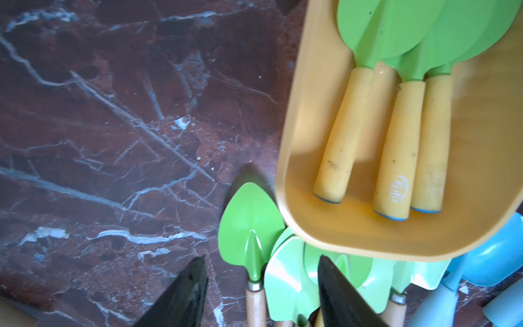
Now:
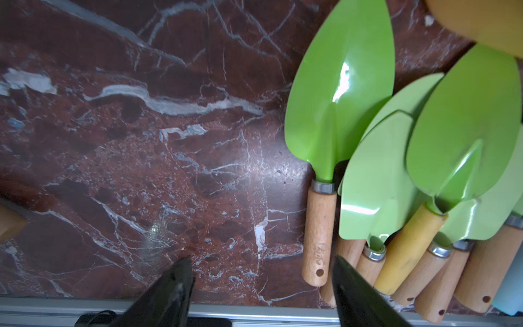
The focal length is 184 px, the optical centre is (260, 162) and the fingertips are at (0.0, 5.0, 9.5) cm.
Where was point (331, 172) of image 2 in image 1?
[258, 273]
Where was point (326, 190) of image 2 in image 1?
[255, 288]
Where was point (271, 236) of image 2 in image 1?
[228, 316]
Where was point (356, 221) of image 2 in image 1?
[282, 305]
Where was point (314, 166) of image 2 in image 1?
[247, 269]
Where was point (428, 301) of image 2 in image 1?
out of view
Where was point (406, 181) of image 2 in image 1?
[309, 278]
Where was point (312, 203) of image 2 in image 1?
[247, 297]
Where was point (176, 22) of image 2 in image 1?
[145, 197]
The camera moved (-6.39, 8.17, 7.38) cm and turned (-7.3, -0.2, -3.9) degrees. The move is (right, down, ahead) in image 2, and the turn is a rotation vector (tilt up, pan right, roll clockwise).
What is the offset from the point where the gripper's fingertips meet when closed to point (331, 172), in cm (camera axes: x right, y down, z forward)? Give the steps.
Match in image 1: (258, 273)
Lens distortion: small
Corrected for the turn = (258, 273) rotated by (7.3, 0.2, 3.9) degrees = (252, 243)
Parallax in x = 252 - 331 = -79 px
Pixels from centre = 252 - 260 = -8 px
Depth = (focal length * move right - pixels from centre * move ahead) / parallax = (184 * (-6.39) - (-8) * 7.38) / (-79) = (-1175.76 - (-59.04)) / (-79) = -1116.72 / (-79) = 14.1 cm
Right of the camera = (x - centre x) * depth / focal length = (331 - 260) * 14.1 / 184 = 5.4 cm
Down from the camera = (y - centre y) * depth / focal length = (172 - 162) * 14.1 / 184 = 0.8 cm
From the fingertips = (right, down, depth) - fingertips = (5.4, 0.8, 14.1) - (0.0, 5.0, 9.5) = (5.4, -4.2, 4.6) cm
Would the fingertips close on that exact spot? no
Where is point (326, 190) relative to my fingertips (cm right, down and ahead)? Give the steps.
Match in image 1: (255, 288)
Lens distortion: small
Corrected for the turn = (255, 288) rotated by (7.3, 0.2, 3.9) degrees = (249, 256)
Parallax in x = 249 - 326 = -77 px
Pixels from centre = 249 - 260 = -11 px
Depth = (focal length * move right - pixels from centre * move ahead) / parallax = (184 * (-6.39) - (-11) * 7.38) / (-77) = (-1175.76 - (-81.18)) / (-77) = -1094.58 / (-77) = 14.2 cm
Right of the camera: about 5.1 cm
Down from the camera: about 2.0 cm
From the fingertips = (right, down, depth) - fingertips = (5.1, 2.0, 14.2) - (0.0, 5.0, 9.5) = (5.1, -3.0, 4.7) cm
Would the fingertips close on that exact spot? no
